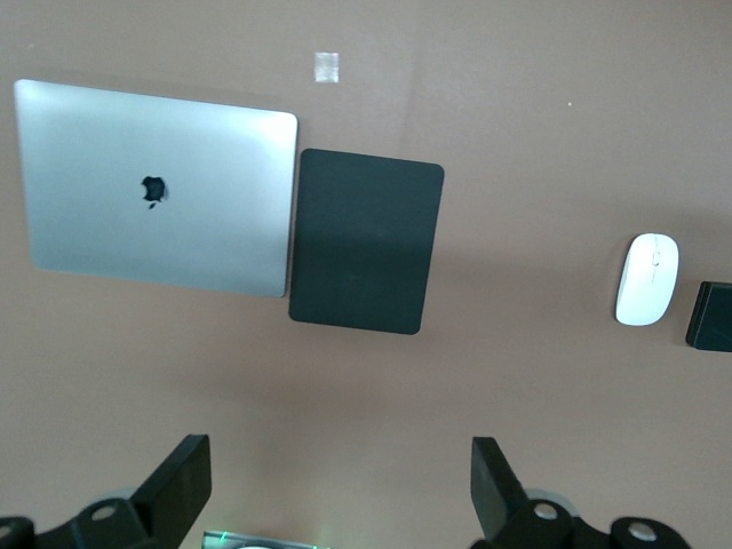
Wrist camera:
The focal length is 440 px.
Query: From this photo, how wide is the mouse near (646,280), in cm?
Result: Roughly 6.4 cm.
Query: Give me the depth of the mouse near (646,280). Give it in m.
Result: Roughly 0.506 m.
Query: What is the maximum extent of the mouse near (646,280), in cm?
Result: Roughly 10.9 cm.
